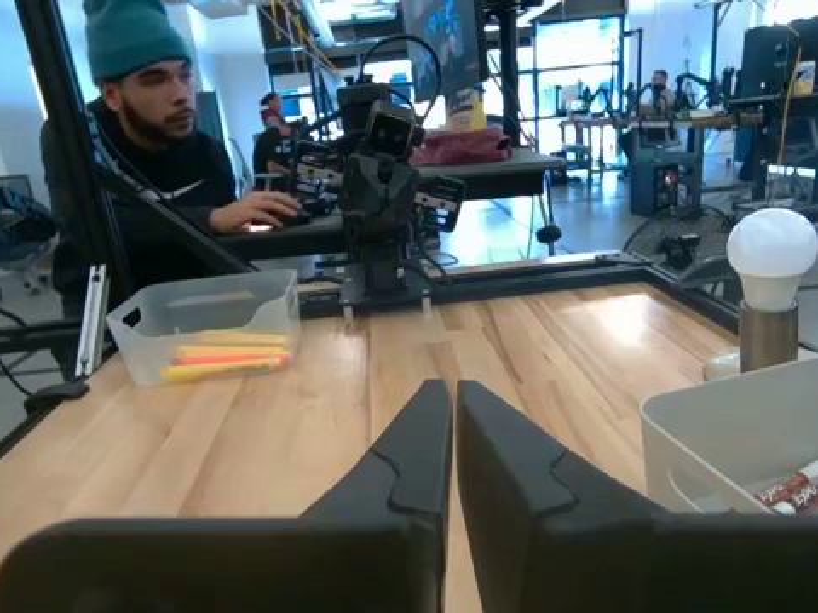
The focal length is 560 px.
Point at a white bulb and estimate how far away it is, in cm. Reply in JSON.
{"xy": [774, 237], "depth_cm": 40.2}
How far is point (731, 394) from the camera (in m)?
0.333
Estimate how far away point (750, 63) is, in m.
4.142
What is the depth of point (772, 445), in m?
0.349
